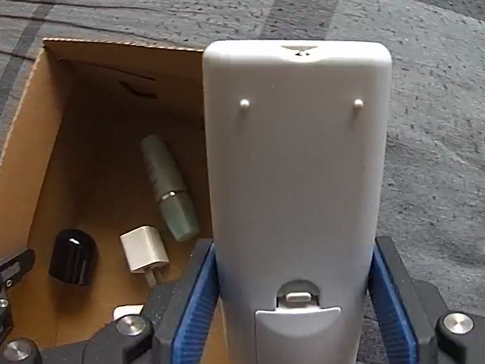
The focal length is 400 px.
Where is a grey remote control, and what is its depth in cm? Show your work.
Pixel: (295, 187)
Edges: (212, 227), (376, 227)
Apparent size = 376 - 212 = 164 px
Actual size ~ 4.3 cm
Distance = focal length * actual size / apparent size = 400 * 4.3 / 164 = 10.5 cm
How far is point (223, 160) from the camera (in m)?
0.10
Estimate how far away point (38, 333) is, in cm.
25.4
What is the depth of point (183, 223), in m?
0.28
